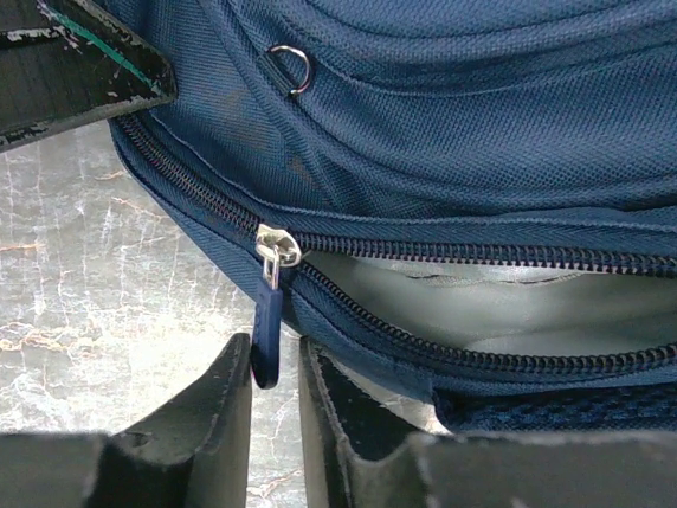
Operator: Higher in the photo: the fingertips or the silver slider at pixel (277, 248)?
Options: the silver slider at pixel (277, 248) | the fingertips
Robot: the silver slider at pixel (277, 248)
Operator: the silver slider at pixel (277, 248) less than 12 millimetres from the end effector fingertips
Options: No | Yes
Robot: No
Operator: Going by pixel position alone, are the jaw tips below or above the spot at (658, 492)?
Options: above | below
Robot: above
